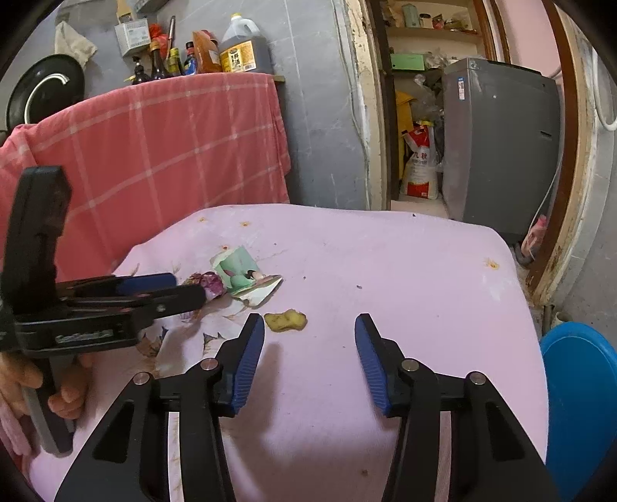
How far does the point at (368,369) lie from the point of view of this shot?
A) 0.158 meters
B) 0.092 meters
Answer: B
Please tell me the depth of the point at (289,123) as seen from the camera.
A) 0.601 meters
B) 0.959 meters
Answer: A
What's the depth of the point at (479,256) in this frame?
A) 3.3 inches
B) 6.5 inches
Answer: B
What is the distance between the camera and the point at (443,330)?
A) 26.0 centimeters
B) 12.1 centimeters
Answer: B
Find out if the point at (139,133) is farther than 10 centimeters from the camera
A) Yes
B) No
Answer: A
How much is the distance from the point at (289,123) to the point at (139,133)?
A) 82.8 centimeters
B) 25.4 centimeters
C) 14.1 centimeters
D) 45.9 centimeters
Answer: D
